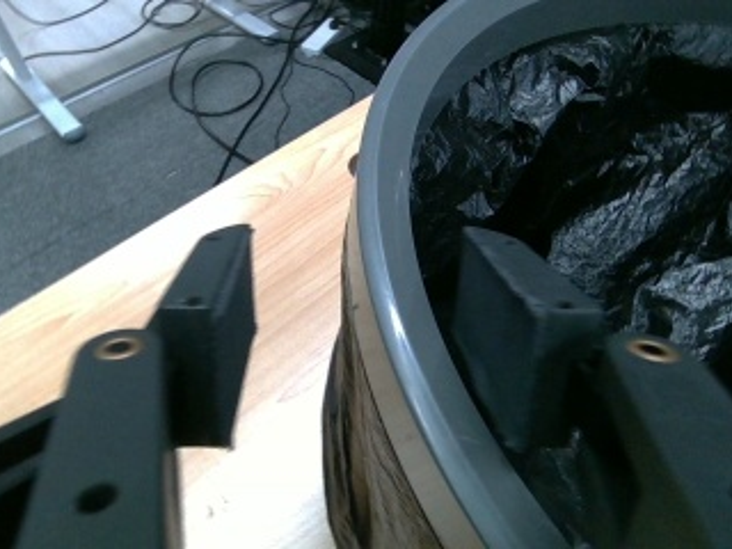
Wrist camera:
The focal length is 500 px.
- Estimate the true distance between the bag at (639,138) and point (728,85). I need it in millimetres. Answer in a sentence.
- The bag at (639,138) and point (728,85) sit about 36 millimetres from each other.
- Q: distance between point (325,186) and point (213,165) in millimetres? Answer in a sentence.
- Taking depth into account, point (325,186) and point (213,165) are 989 millimetres apart.
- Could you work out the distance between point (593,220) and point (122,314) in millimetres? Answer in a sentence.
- Going straight from point (593,220) to point (122,314) covers 351 millimetres.
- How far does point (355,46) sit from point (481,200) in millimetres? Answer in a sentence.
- Between point (481,200) and point (355,46), the distance is 1715 millimetres.
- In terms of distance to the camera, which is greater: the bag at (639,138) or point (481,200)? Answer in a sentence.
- In this photo, of the bag at (639,138) and point (481,200), the more distant one is the bag at (639,138).
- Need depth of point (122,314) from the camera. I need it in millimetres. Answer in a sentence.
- The depth of point (122,314) is 393 millimetres.
